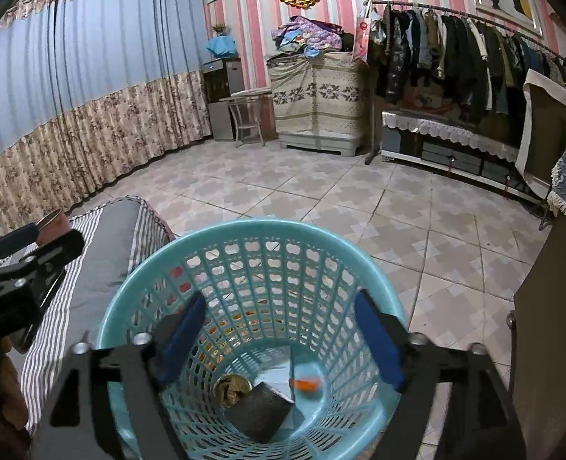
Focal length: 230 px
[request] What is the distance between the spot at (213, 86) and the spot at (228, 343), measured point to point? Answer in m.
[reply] 2.80 metres
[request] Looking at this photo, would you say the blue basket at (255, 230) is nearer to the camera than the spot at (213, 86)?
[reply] yes
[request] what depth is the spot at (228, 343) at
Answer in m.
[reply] 0.33 metres
